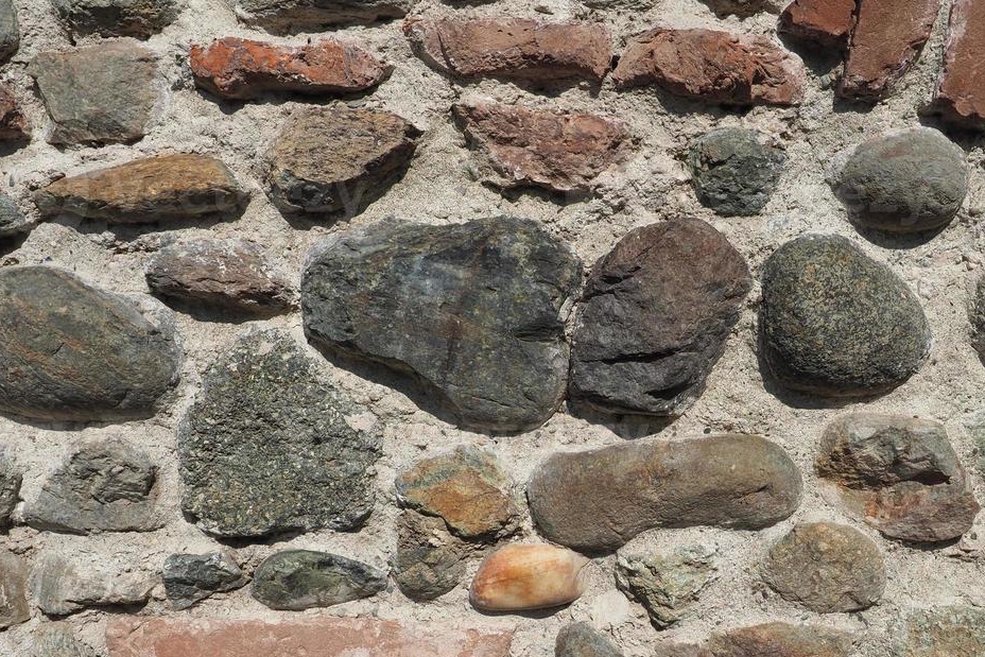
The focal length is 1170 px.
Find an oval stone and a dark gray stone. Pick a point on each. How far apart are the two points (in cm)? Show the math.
Oval stone: at (55, 347), depth: about 73.3 cm
Dark gray stone: at (452, 312), depth: about 73.2 cm
Difference in the image plane: about 25.0 cm
Depth difference = 73.3 - 73.2 = 0.1 cm
Distance = sqrt(difference in the image plane^2 + depth difference^2) = sqrt(25.0^2 + 0.1^2) = 25.0 cm
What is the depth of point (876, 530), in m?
0.776
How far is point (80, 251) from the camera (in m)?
0.740
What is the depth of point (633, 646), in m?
0.785
